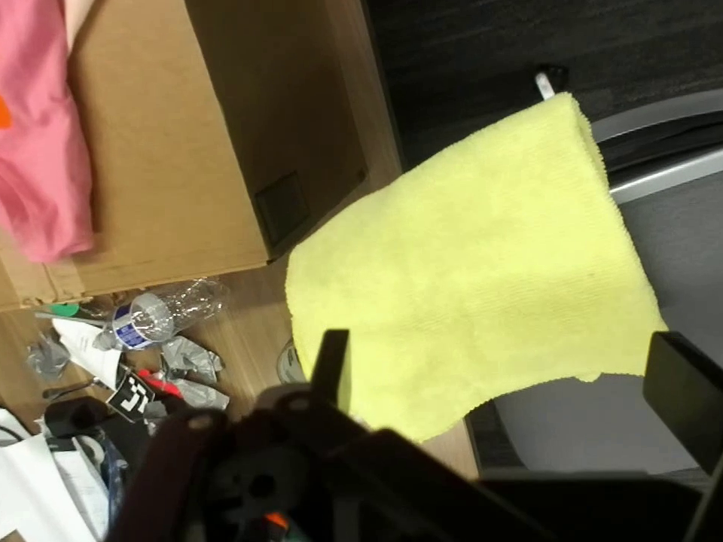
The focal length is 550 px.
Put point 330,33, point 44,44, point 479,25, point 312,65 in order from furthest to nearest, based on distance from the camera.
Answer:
1. point 479,25
2. point 330,33
3. point 312,65
4. point 44,44

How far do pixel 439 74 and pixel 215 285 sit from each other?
2.616ft

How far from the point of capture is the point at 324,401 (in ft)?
0.381

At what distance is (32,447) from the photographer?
907mm

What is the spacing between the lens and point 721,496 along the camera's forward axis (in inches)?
3.04

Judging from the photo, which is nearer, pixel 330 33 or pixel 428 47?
pixel 330 33

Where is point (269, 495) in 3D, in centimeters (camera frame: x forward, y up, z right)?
(11.5, -4.6, -1.9)

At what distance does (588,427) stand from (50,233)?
0.784 metres

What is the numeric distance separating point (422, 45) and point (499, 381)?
1116 mm

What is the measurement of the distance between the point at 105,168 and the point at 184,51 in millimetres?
101

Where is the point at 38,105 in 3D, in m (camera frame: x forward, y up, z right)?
(0.355, 0.102, -0.199)

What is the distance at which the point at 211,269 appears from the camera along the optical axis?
1.275 feet

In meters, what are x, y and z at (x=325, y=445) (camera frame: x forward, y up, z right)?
(0.100, -0.032, -0.006)

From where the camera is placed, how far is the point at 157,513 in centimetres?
8.6

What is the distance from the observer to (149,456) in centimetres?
10.0

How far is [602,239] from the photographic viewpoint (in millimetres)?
213

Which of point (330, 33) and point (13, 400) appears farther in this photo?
point (13, 400)

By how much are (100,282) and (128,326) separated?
0.312 meters

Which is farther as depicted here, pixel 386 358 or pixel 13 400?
pixel 13 400

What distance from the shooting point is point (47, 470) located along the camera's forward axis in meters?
0.907

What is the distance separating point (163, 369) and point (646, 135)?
0.728 meters

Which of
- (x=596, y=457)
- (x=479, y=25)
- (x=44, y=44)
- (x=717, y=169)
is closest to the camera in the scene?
(x=717, y=169)

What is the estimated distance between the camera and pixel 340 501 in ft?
0.310
